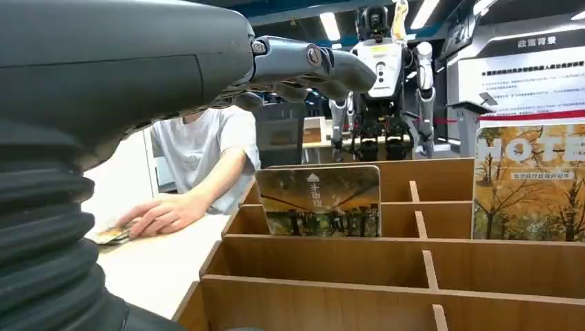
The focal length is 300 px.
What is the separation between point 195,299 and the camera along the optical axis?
117 millimetres

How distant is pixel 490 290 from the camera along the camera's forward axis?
112 mm

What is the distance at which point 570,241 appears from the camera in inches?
4.65

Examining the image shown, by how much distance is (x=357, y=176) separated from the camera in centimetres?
11.1

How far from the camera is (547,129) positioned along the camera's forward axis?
0.371ft

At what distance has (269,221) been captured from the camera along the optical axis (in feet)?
0.43

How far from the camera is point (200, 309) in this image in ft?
0.39
